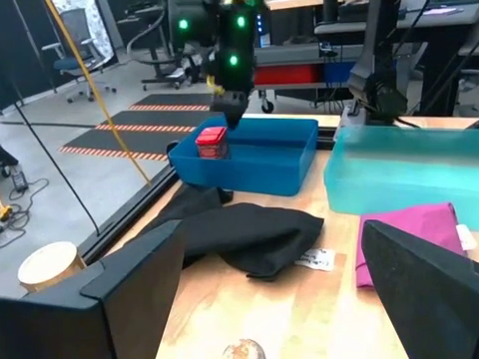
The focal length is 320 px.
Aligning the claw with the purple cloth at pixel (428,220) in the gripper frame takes 21.2 cm right and 11.8 cm down.
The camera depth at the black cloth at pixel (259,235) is 41.3 cm.
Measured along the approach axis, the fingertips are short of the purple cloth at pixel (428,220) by 24.9 cm.
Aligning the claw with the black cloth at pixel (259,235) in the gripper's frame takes 1.3 cm right and 14.9 cm down.
